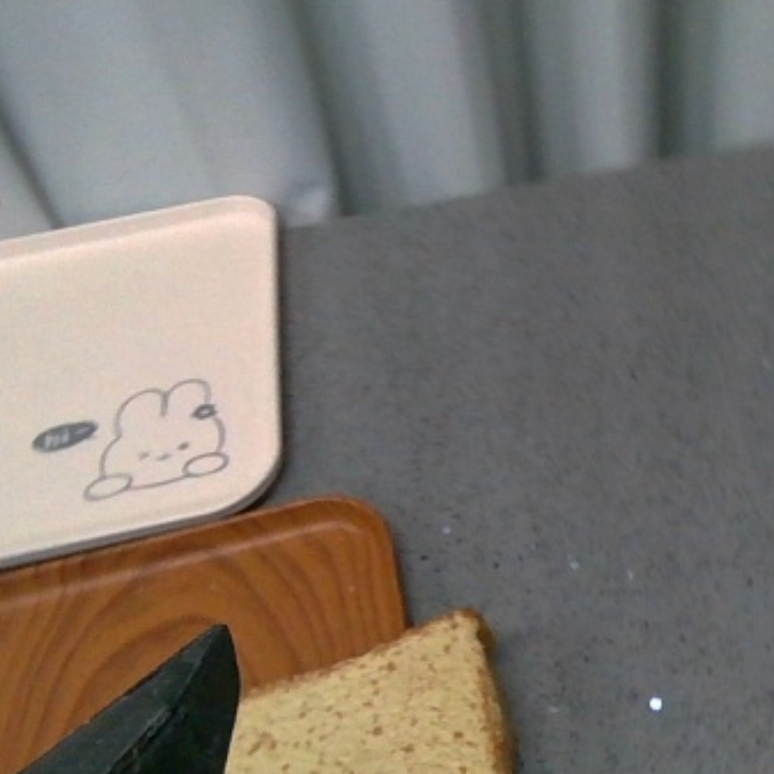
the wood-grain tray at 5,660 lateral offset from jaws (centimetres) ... left 22
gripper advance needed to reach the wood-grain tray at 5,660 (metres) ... 0.20
